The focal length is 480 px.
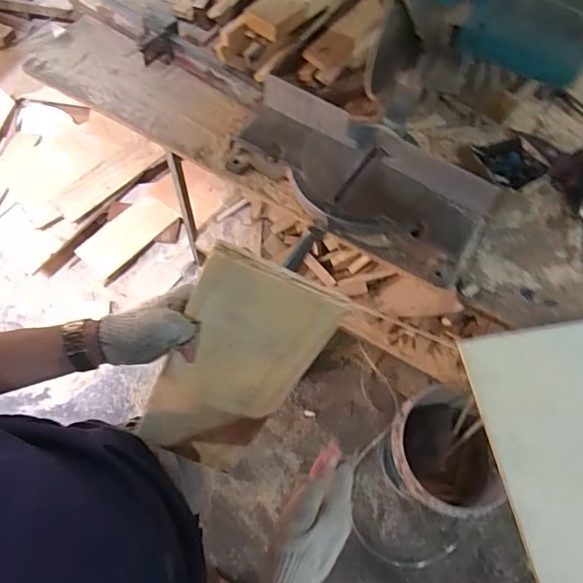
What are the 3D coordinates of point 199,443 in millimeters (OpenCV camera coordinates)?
(-118, 194, 606)

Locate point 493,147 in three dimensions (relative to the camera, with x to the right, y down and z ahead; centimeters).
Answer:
(36.3, -25.9, 85.2)

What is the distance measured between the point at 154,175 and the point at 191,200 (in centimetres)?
18.6

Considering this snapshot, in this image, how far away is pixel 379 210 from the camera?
2.609 ft

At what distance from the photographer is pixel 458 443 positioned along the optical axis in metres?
1.200

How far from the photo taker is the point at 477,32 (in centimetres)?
54.0

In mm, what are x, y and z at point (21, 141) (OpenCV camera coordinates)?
(-944, -526, 1660)

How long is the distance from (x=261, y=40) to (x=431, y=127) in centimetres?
36.5

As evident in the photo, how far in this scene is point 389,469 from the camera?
4.315 feet

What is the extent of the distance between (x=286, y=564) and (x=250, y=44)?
0.888 metres

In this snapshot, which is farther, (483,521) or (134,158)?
(134,158)

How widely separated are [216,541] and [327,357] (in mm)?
592

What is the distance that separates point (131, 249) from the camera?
5.198 feet

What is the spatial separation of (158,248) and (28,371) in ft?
3.787

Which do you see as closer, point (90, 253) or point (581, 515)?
point (581, 515)

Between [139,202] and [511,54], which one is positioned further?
[139,202]

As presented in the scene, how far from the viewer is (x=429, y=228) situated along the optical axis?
0.769 m

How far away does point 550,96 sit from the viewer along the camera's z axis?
919 millimetres

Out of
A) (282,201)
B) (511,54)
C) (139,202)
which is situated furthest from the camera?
(139,202)

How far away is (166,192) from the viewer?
1586 millimetres

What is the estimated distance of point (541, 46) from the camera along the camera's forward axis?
53.2 cm

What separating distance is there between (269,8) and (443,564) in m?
1.342

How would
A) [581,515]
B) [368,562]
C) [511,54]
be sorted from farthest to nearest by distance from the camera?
1. [368,562]
2. [581,515]
3. [511,54]
